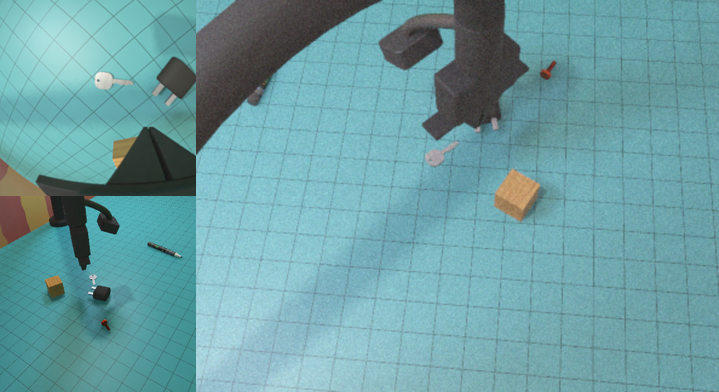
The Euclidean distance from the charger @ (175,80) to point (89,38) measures 4.2 inches.
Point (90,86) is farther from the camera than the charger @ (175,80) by 1.8 inches.
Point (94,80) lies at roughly 6.2 inches from the camera.
